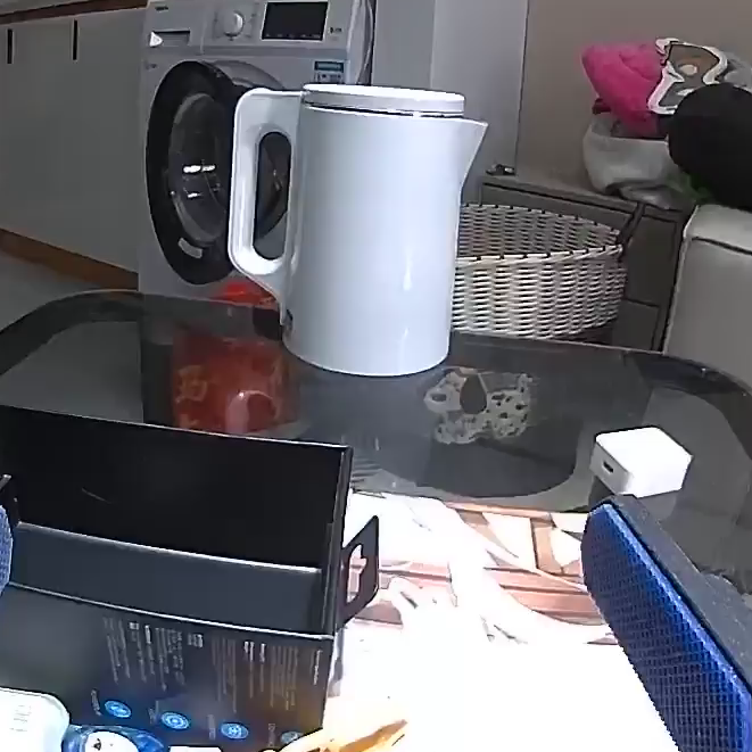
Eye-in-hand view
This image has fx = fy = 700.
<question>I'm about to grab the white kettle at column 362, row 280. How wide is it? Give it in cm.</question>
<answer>That'd be about 19.6 cm.</answer>
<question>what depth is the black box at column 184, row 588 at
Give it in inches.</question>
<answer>Maybe 12.0 in.</answer>
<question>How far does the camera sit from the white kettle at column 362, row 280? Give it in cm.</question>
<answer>About 54.5 cm.</answer>
